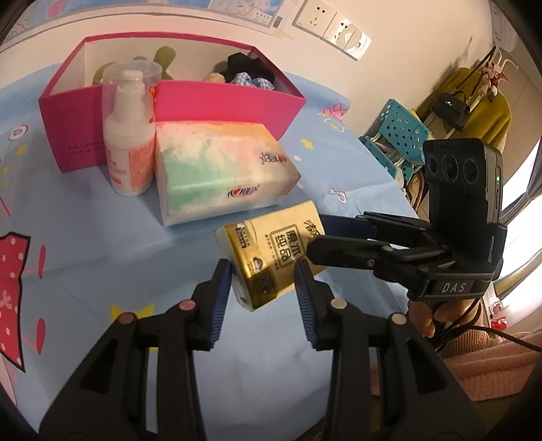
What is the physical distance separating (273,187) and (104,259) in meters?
0.161

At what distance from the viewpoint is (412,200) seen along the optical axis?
931mm

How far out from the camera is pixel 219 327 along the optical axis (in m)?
0.079

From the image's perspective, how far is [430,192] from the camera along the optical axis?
0.495 feet

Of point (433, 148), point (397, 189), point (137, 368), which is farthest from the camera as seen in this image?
point (397, 189)

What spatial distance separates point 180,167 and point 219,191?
0.116 feet

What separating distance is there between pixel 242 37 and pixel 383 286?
19.02 inches

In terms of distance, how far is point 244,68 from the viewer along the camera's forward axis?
241 millimetres

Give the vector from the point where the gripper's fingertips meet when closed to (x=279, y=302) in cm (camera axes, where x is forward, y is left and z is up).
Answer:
(4.1, -1.5, -4.3)

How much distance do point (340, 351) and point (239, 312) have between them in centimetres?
11.5

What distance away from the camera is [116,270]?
0.128 metres

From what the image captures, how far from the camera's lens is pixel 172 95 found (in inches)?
5.78

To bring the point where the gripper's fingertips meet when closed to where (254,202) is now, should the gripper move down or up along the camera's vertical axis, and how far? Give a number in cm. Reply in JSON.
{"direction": "up", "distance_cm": 4.5}

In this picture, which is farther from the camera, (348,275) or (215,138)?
(348,275)

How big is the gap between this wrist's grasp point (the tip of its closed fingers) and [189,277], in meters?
0.064

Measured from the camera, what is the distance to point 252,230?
0.403ft

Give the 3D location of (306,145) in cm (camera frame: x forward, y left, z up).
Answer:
(34.2, -7.5, 11.8)

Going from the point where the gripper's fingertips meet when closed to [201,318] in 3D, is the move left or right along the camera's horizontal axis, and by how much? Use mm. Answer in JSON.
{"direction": "left", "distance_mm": 24}

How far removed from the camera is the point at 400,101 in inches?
26.90

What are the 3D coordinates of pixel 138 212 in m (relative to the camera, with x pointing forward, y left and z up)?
(0.162, 0.111, 0.001)

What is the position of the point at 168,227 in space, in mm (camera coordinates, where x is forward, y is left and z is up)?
(168, 82, -12)

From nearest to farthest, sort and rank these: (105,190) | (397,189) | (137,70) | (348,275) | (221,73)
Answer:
(137,70), (105,190), (348,275), (221,73), (397,189)

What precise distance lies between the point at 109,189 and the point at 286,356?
0.220 metres

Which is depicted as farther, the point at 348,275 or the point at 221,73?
the point at 221,73

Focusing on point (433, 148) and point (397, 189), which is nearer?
point (433, 148)

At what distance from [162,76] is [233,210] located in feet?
0.672

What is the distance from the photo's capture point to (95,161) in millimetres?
160
